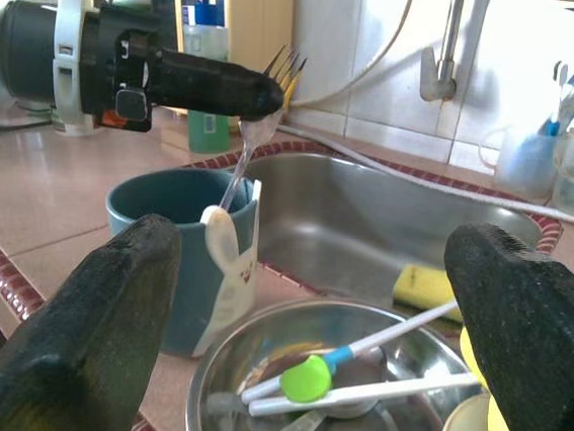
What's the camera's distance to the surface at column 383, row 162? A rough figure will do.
24 inches.
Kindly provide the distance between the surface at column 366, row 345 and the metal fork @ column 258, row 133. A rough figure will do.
5 inches.
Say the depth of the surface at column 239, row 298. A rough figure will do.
9 inches.
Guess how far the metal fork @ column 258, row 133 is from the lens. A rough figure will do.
9 inches.
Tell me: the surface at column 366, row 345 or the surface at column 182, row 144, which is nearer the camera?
The surface at column 366, row 345.
